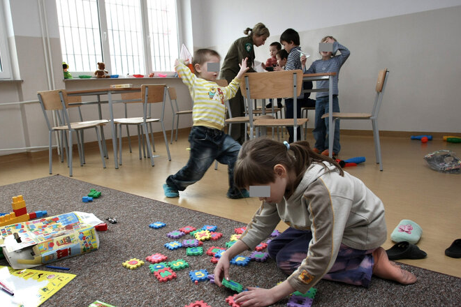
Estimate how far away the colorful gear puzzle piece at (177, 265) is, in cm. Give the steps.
Endpoints: (169, 267), (187, 262)
Physical span ≈ 7.6 cm
Span in the image = √((187 − 169)² + (267 − 262)²) = 19 px
Focal length ≈ 370 px
Distance = focal length × physical span ÷ span in the image = 370 × 7.6 ÷ 19 = 148.0 cm
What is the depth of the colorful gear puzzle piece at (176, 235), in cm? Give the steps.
Endpoints: (166, 236), (184, 232)
Physical span ≈ 8.5 cm
Span in the image = √((184 − 166)² + (236 − 232)²) = 18 px
Distance = focal length × physical span ÷ span in the image = 370 × 8.5 ÷ 18 = 174.7 cm
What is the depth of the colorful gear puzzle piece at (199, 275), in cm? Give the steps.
Endpoints: (189, 276), (208, 273)
Physical span ≈ 7.2 cm
Span in the image = √((208 − 189)² + (276 − 273)²) = 19 px
Distance = focal length × physical span ÷ span in the image = 370 × 7.2 ÷ 19 = 140.2 cm
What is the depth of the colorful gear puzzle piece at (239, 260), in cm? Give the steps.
Endpoints: (232, 259), (249, 262)
Physical span ≈ 7.0 cm
Span in the image = √((249 − 232)² + (262 − 259)²) = 17 px
Distance = focal length × physical span ÷ span in the image = 370 × 7.0 ÷ 17 = 152.4 cm
